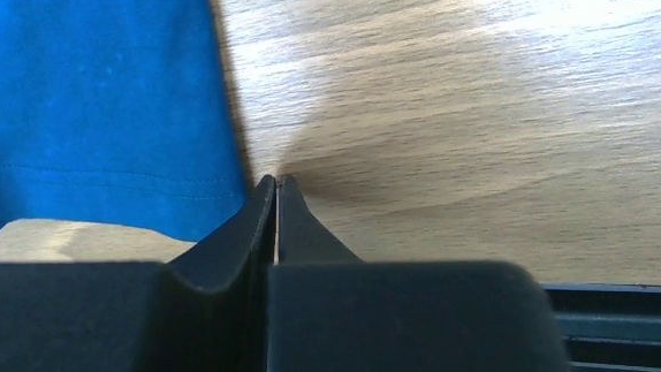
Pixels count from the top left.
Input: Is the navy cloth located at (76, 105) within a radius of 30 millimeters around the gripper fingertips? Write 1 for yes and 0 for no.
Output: 0
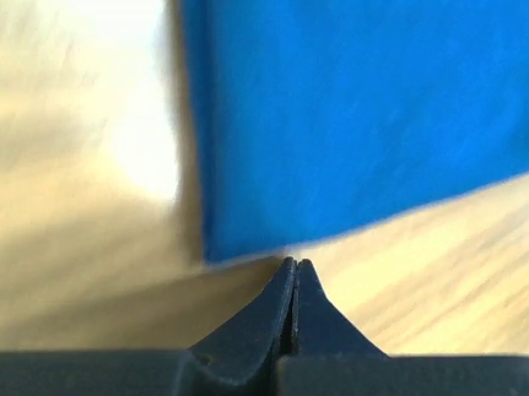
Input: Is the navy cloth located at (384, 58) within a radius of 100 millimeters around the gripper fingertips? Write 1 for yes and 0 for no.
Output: 1
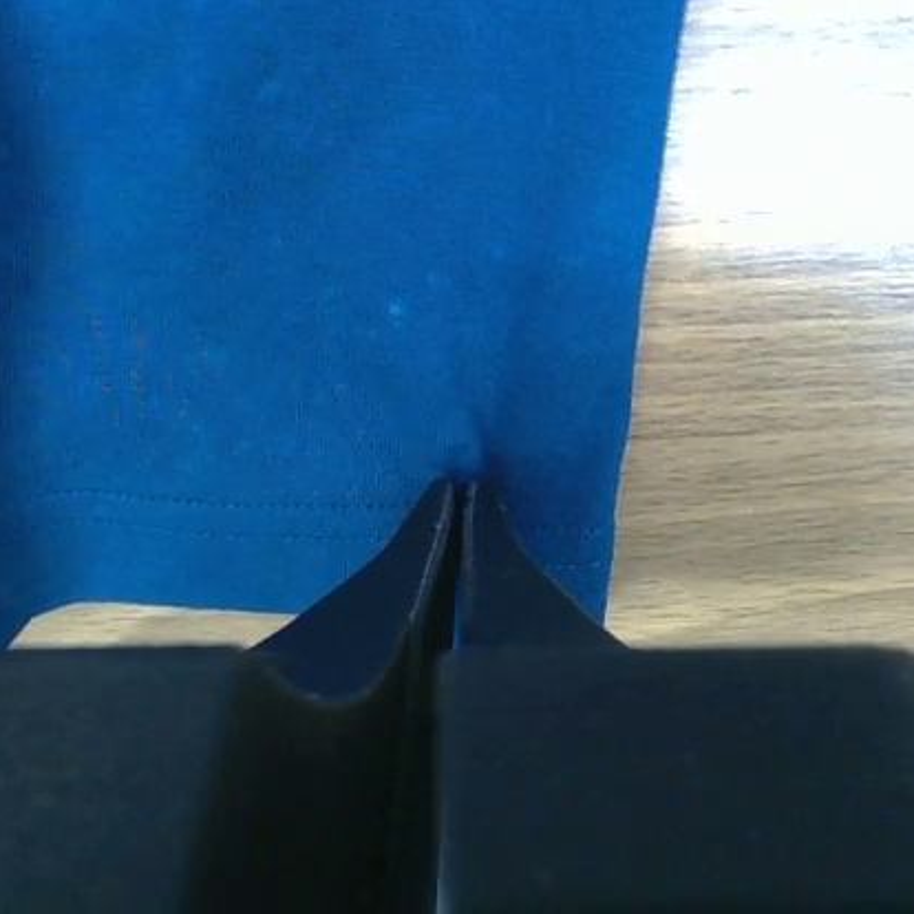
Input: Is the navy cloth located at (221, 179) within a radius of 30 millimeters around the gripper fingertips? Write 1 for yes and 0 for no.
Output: 0
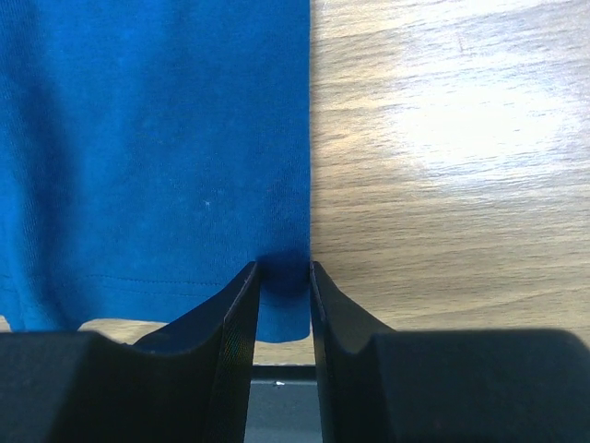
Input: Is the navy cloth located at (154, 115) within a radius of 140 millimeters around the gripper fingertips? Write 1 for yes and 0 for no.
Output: 1
